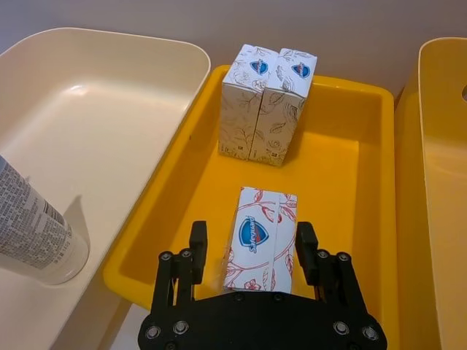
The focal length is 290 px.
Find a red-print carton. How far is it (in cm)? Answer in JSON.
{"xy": [259, 249], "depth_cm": 15.2}
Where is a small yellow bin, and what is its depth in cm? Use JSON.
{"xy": [343, 82], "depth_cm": 28.4}
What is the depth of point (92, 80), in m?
0.395
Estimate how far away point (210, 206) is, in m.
0.284
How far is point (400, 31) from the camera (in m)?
0.251
